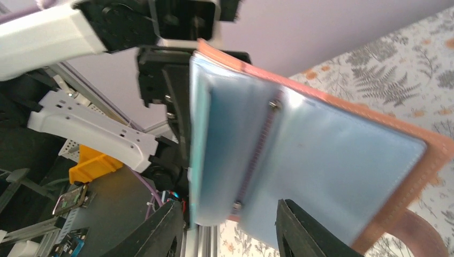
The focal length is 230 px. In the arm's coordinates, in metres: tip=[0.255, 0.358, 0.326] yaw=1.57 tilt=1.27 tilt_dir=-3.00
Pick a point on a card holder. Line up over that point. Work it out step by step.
Card holder: pixel (289, 144)
Where the gripper would land: below the picture
Offset right in the picture: about 0.027 m
Offset up in the picture: about 0.036 m
Picture right, in the arm's axes = (cos(yaw), sin(yaw)) = (cos(1.57), sin(1.57)) = (0.001, 1.000)
Picture up, in the arm's axes = (-sin(yaw), cos(yaw)) = (-1.000, 0.001)
Move = offset right * picture right + offset up * picture up = 0.027 * (0.001, 1.000) + 0.036 * (-1.000, 0.001) = (-0.036, 0.027) m
Goal = tip + move = (0.255, 0.358) + (-0.036, 0.027) = (0.219, 0.385) m
Length of the move = sqrt((-0.036)^2 + 0.027^2) = 0.045 m
Already lined up (within 0.02 m)? 0.045 >= 0.02, so no
